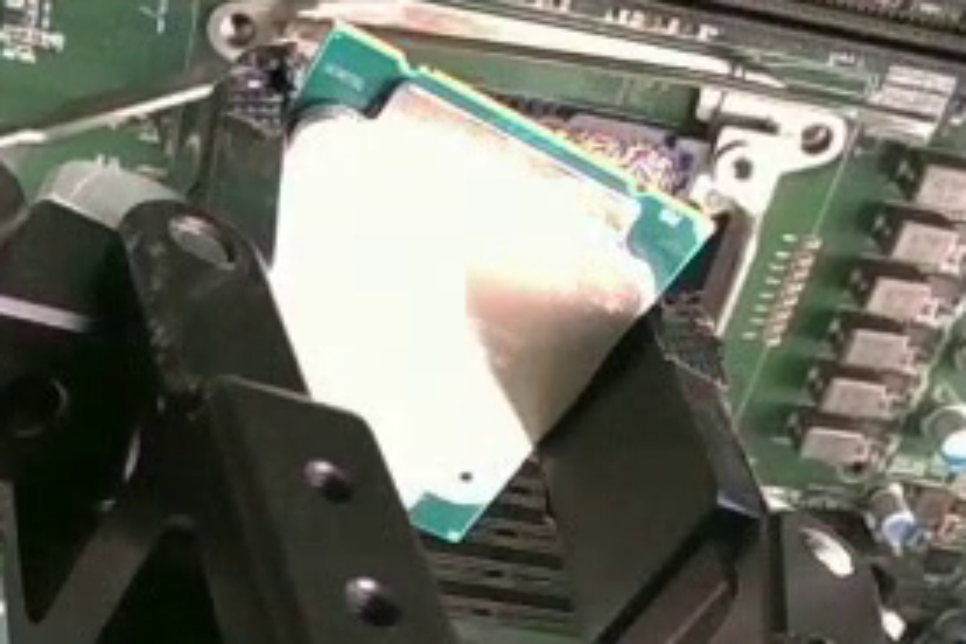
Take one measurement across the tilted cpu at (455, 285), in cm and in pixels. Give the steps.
True span ≈ 4.0 cm
Opposite edges: (283, 144), (578, 386)
Apparent span = √((578 - 283)² + (386 - 144)²) = 382 px
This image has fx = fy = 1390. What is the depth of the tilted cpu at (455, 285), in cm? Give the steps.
Depth = focal length · true span / apparent span = 1390 · 4.0 / 382 = 14.6 cm
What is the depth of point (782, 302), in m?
0.238
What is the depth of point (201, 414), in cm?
9.4
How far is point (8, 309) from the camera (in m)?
0.110
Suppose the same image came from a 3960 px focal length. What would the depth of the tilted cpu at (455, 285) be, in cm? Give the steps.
Depth = focal length · true span / apparent span = 3960 · 4.0 / 382 = 41.5 cm
